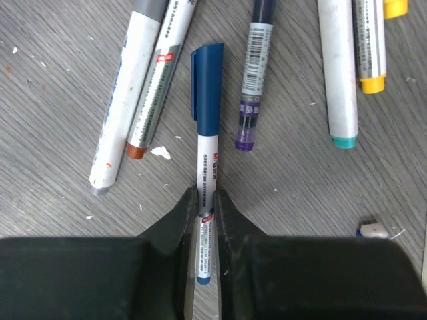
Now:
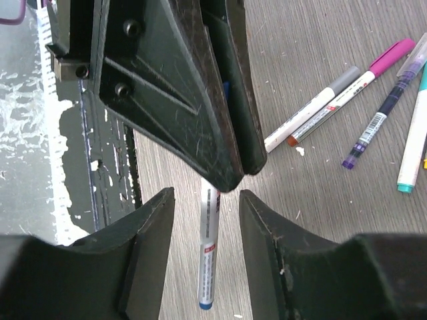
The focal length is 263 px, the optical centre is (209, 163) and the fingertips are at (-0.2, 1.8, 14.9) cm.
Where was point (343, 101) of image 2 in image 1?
[180, 29]
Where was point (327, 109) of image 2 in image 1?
[159, 61]
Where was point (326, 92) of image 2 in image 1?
[137, 22]
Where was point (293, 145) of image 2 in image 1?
[141, 155]
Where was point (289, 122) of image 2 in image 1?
[108, 122]
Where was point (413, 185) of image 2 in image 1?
[356, 132]
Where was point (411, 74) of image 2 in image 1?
out of view
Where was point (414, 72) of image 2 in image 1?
out of view
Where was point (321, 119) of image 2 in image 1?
[160, 87]
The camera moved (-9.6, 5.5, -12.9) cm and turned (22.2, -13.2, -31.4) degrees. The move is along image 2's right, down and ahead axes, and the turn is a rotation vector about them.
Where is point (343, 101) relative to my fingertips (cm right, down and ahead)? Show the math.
In image 1: (180, 29)
Lens distortion: small
Without the rotation = (180, 29) rotated by (-22.2, 13.2, 31.4) degrees = (281, 155)
Disparity in x = 281 - 343 = -62 px
Pixels from centre = 281 - 209 = 72 px
Depth = (focal length × move right - pixels from centre × move ahead) / disparity = (263 × (-9.6) - 72 × (-12.9)) / (-62) = (-2524.8 - (-928.8)) / (-62) = -1596 / (-62) = 25.7 cm
Right of the camera ≈ 13.3 cm
Down from the camera ≈ -6.0 cm
Offset = (right, down, depth) - fingertips = (13.3, -6.0, 25.7) - (-0.2, 1.8, 14.9) = (13.5, -7.8, 10.8) cm
Is that point where the fingertips would close? no
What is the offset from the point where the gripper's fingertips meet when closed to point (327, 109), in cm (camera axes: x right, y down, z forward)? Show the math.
In image 1: (159, 61)
Lens distortion: small
Without the rotation = (159, 61) rotated by (-22.2, 13.2, 31.4) degrees = (249, 169)
Disparity in x = 249 - 327 = -78 px
Pixels from centre = 249 - 209 = 40 px
Depth = (focal length × move right - pixels from centre × move ahead) / disparity = (263 × (-9.6) - 40 × (-12.9)) / (-78) = (-2524.8 - (-516)) / (-78) = -2008.8 / (-78) = 25.8 cm
Right of the camera = (x - centre x) × depth / focal length = (327 - 209) × 25.8 / 263 = 11.6 cm
Down from the camera = (y - centre y) × depth / focal length = (109 - 163) × 25.8 / 263 = -5.3 cm
Offset = (right, down, depth) - fingertips = (11.6, -5.3, 25.8) - (-0.2, 1.8, 14.9) = (11.8, -7.1, 10.9) cm
Is that point where the fingertips would close? no
